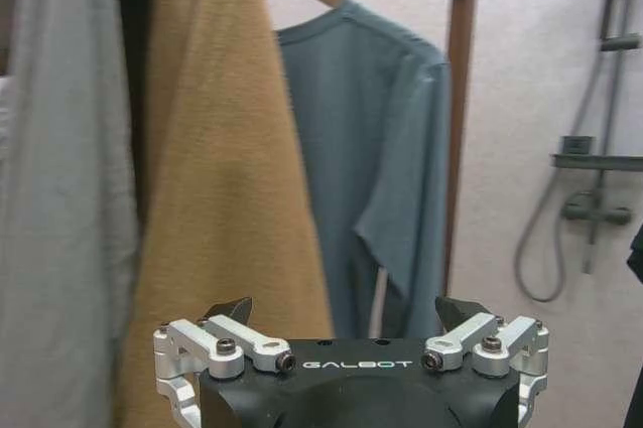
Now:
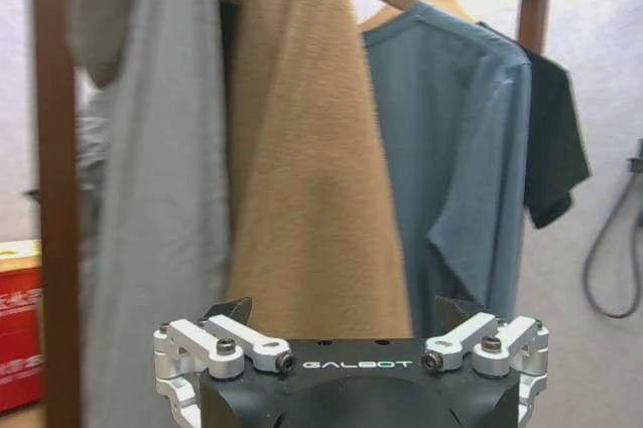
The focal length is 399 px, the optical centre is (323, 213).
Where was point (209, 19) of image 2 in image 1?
[106, 5]
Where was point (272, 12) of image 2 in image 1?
[183, 1]
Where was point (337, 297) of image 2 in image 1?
[248, 289]
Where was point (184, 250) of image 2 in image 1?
[81, 245]
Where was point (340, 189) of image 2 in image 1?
[250, 182]
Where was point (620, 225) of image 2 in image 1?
[546, 215]
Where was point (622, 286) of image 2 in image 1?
[548, 273]
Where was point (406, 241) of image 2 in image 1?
[335, 234]
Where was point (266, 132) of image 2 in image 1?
[175, 124]
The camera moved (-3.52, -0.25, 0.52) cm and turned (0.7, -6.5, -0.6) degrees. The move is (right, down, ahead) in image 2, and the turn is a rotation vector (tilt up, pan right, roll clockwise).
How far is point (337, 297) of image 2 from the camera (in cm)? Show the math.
Match in image 1: (248, 289)
Lens distortion: small
With the camera's turn undone = (248, 289) rotated by (-0.7, 6.5, 0.6) degrees = (293, 292)
Disparity in x = 293 - 337 = -44 px
Pixels from centre = 293 - 323 = -30 px
Depth = (focal length · move right - pixels from centre · move ahead) / disparity = (399 · (-3.52) - (-30) · 0.52) / (-44) = (-1404.48 - (-15.6)) / (-44) = -1388.88 / (-44) = 31.6 cm
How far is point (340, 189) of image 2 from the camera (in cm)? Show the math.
Match in image 1: (250, 182)
Lens distortion: small
With the camera's turn undone = (250, 182) rotated by (-0.7, 6.5, 0.6) degrees = (296, 187)
Disparity in x = 296 - 340 = -44 px
Pixels from centre = 296 - 323 = -27 px
Depth = (focal length · move right - pixels from centre · move ahead) / disparity = (399 · (-3.52) - (-27) · 0.52) / (-44) = (-1404.48 - (-14.04)) / (-44) = -1390.44 / (-44) = 31.6 cm
